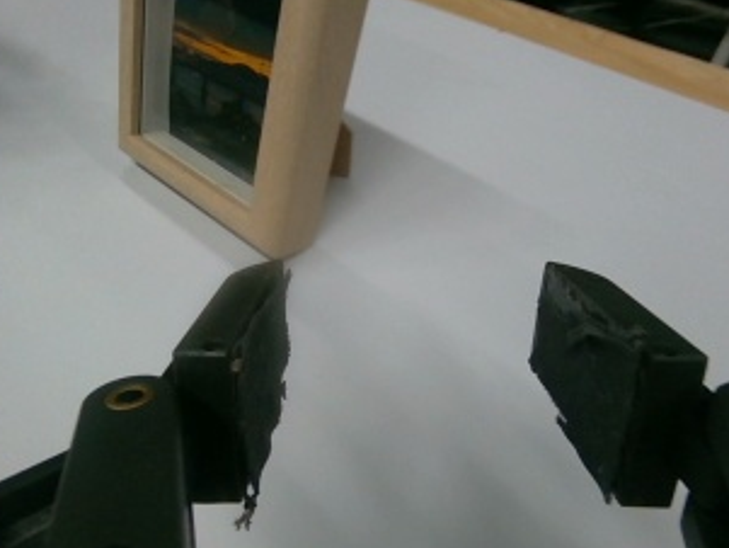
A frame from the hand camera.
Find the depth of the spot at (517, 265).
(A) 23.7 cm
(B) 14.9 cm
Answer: A
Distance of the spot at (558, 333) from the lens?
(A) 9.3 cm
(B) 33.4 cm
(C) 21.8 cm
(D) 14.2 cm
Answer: A
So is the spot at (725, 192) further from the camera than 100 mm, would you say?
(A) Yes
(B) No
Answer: A
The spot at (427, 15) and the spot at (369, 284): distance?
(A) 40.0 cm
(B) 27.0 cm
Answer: B
